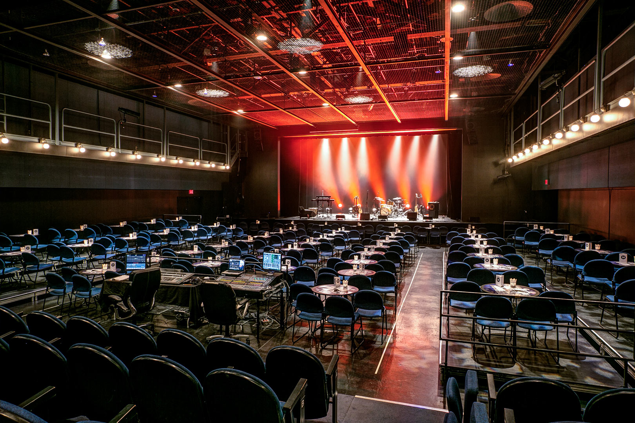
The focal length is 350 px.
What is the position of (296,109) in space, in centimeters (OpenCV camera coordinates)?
(-83, -399, 1362)

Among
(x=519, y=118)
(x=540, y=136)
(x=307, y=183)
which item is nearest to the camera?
(x=540, y=136)

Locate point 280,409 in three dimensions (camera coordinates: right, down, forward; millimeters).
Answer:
(-226, 1204, 2125)

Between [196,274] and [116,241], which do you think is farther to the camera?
[116,241]

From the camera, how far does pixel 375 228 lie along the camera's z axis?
16.0 m

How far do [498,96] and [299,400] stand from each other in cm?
1248

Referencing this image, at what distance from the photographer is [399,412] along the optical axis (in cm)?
356

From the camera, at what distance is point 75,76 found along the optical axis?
474 inches

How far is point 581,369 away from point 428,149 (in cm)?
1637

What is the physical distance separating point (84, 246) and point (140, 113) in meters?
7.52

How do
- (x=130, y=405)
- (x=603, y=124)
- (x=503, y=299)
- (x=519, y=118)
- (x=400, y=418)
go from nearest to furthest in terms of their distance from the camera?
(x=130, y=405) < (x=400, y=418) < (x=503, y=299) < (x=603, y=124) < (x=519, y=118)

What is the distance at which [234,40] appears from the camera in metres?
7.25

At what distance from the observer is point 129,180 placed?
49.0 feet

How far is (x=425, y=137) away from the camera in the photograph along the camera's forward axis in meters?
19.8

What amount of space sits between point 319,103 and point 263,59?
172 inches

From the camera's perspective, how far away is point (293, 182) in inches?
788

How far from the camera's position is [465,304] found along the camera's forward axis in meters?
6.02

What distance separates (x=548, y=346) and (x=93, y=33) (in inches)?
398

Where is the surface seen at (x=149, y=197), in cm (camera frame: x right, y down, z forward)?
(-844, -68, 1753)

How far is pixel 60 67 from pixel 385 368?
12.7 m

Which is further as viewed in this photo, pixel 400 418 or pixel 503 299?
pixel 503 299

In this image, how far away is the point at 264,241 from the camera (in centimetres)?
1198

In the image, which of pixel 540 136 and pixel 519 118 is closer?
pixel 540 136
